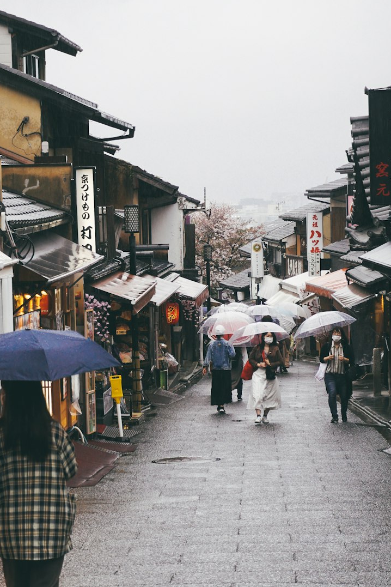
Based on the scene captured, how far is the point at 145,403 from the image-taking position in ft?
86.6

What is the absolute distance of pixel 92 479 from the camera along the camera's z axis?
14.6 metres

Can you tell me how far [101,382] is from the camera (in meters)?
22.0

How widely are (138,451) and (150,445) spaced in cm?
78

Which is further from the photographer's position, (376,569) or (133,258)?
(133,258)

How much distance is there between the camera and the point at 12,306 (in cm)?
1331

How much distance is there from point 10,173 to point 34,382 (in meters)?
13.2

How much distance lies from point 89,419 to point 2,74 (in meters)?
7.49

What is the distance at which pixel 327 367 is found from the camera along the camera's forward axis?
70.3 feet

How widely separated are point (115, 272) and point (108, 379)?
14.4 ft

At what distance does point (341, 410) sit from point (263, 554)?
13.9 meters

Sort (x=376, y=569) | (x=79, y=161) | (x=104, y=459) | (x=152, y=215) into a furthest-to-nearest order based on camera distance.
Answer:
1. (x=152, y=215)
2. (x=79, y=161)
3. (x=104, y=459)
4. (x=376, y=569)

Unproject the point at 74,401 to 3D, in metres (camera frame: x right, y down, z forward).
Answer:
(-2.30, 2.05, 18.30)

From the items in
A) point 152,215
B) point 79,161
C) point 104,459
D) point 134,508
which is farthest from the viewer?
point 152,215

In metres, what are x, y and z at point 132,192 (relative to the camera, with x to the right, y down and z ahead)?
(-2.13, -3.38, 32.58)

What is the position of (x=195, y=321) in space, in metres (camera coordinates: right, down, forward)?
(0.01, 1.25, 43.55)

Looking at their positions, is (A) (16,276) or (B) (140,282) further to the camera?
(B) (140,282)

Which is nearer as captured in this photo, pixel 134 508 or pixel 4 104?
pixel 134 508

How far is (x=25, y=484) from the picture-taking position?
5969 millimetres

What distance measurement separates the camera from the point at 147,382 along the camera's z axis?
2959cm

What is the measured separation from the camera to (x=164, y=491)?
13.5 meters

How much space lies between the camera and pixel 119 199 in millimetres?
30376

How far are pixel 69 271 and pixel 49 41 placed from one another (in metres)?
10.8
